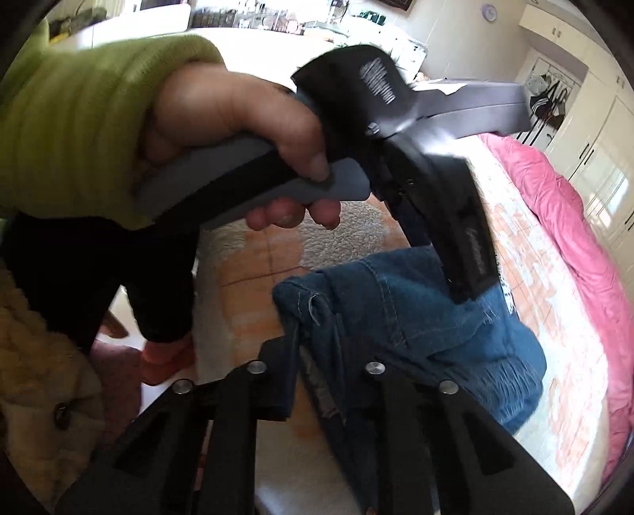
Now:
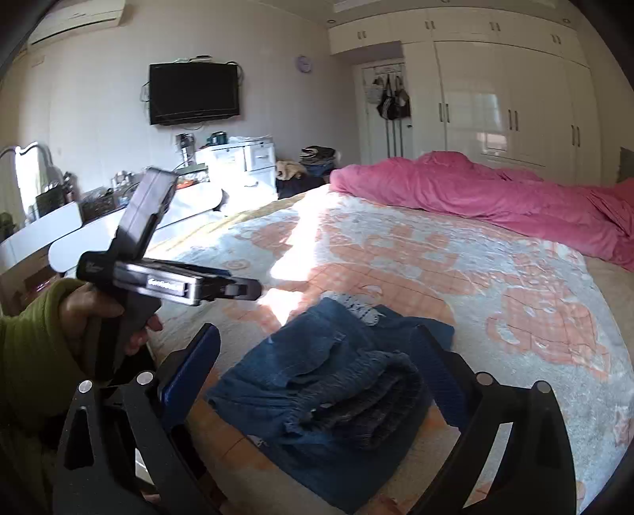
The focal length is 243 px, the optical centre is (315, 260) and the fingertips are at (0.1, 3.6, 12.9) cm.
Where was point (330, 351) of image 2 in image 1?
[476, 330]
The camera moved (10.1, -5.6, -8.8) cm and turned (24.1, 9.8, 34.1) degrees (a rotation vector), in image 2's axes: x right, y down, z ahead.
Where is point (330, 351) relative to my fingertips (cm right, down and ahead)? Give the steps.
In image 1: (476, 330)
Lens distortion: too large to triangulate
Depth by eye ≈ 22.0 cm
Right of the camera ≈ 1.5 cm
Down from the camera ≈ 8.7 cm
From the fingertips = (right, down, depth) - fingertips = (1.5, 8.7, 22.0) - (0.1, 3.6, 12.9) = (1.4, 5.1, 9.1) cm
Would closing now pinch that exact spot? no
